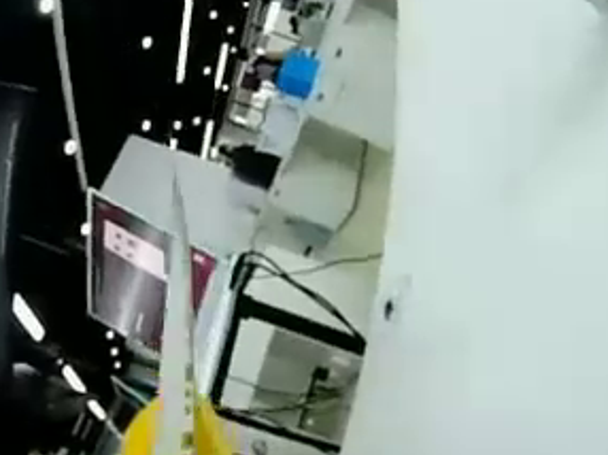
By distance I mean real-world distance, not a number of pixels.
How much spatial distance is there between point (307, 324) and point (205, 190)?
4027 millimetres

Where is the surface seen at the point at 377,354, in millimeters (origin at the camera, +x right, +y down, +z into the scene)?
(91, 144, 513)

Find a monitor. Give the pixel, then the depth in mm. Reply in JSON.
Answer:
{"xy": [139, 275], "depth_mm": 693}

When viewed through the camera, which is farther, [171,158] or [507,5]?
[171,158]

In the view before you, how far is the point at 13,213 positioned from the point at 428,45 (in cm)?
76.5

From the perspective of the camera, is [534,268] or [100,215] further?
[100,215]

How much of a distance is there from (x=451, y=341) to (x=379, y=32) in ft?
8.633

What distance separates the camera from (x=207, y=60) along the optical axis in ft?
18.084

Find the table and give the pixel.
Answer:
(587,317)

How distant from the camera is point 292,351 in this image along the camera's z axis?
212.0cm

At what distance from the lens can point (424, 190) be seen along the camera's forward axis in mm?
575

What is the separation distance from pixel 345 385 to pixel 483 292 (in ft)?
6.512

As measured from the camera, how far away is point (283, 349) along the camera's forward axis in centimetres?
210.8

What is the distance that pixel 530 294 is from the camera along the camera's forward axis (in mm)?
295

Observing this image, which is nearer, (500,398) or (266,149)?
(500,398)

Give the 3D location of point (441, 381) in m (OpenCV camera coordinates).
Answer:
(0.124, 0.125, 0.361)

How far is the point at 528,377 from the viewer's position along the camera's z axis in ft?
0.845

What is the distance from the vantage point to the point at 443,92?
0.622 metres

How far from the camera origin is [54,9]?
2.626 metres
